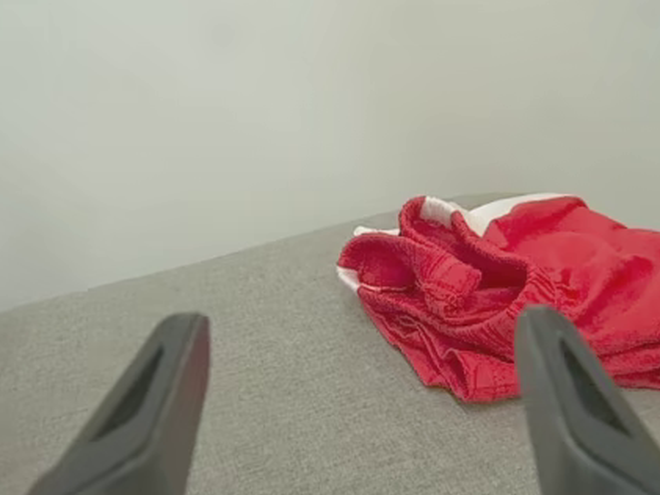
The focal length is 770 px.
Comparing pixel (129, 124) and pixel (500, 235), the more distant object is pixel (129, 124).
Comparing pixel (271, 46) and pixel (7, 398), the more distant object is pixel (271, 46).
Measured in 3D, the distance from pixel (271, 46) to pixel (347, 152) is 11cm.
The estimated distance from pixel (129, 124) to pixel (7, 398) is 31cm.
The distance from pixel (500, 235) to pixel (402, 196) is 32cm.
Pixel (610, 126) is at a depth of 70cm.
